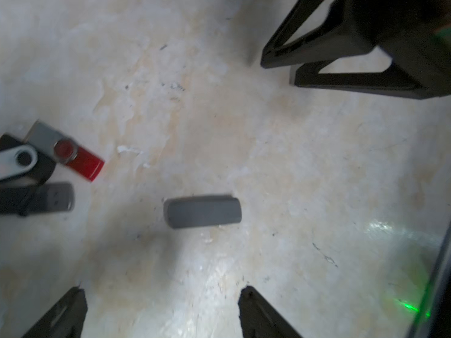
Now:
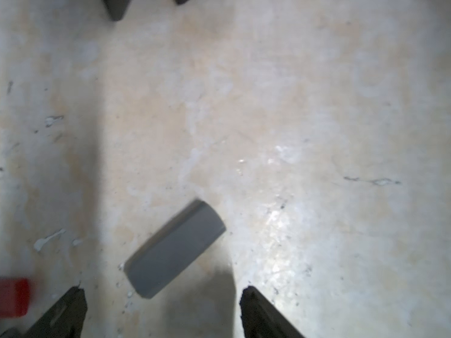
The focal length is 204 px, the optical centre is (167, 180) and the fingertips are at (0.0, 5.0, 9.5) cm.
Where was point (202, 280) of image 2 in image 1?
[206, 242]
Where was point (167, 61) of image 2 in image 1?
[260, 109]
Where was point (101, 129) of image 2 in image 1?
[202, 114]
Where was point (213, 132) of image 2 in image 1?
[261, 167]
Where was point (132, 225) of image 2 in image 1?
[185, 181]
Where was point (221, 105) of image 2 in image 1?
[274, 155]
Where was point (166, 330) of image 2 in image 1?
[168, 256]
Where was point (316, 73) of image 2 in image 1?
[329, 179]
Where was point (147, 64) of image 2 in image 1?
[249, 102]
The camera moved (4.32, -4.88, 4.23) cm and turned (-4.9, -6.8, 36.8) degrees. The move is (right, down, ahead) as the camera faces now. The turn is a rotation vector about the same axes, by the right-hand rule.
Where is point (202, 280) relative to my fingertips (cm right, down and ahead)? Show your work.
Same point in image 1: (206, 242)
Lens distortion: small
Without the rotation = (206, 242) rotated by (4.9, 6.8, -36.8) degrees = (254, 183)
Shift in y = 183 - 280 = -97 px
Pixels from centre = 183 - 180 = 3 px
Depth = (focal length * move down - pixels from centre * move ahead) / shift = (204 * (-4.88) - 3 * 4.23) / (-97) = (-995.52 - 12.69) / (-97) = -1008.21 / (-97) = 10.4 cm
Right of the camera ≈ 1.8 cm
Down from the camera ≈ 4.8 cm
From the fingertips = (right, down, depth) - fingertips = (1.8, 4.8, 10.4) - (0.0, 5.0, 9.5) = (1.8, -0.2, 0.9) cm
Would closing now pinch that exact spot? maybe
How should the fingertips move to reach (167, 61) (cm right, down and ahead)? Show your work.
Same point in image 1: (260, 109)
Lens distortion: small
Without the rotation = (260, 109) rotated by (4.9, 6.8, -36.8) degrees = (220, 32)
Shift in x = 220 - 167 = 53 px
Pixels from centre = 220 - 167 = 53 px
Depth = (focal length * move right - pixels from centre * move ahead) / shift = (204 * 4.32 - 53 * 4.23) / 53 = (881.28 - 224.19) / 53 = 657.09 / 53 = 12.4 cm
Right of the camera ≈ 0.0 cm
Down from the camera ≈ -6.8 cm
From the fingertips = (right, down, depth) - fingertips = (0.0, -6.8, 12.4) - (0.0, 5.0, 9.5) = (0.0, -11.8, 2.9) cm
Would closing now pinch that exact spot? no
